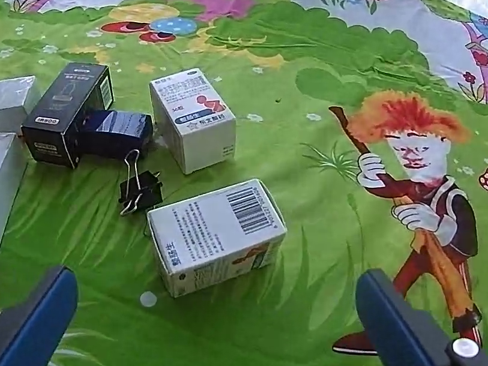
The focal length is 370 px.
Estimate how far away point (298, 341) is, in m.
0.19
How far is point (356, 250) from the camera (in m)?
0.23
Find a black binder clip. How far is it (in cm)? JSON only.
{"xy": [140, 191], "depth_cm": 23.0}
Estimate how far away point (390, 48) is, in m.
0.38
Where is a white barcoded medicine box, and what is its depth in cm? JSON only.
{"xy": [213, 237], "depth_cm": 19.0}
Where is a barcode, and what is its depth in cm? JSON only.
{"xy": [247, 207], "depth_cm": 20.2}
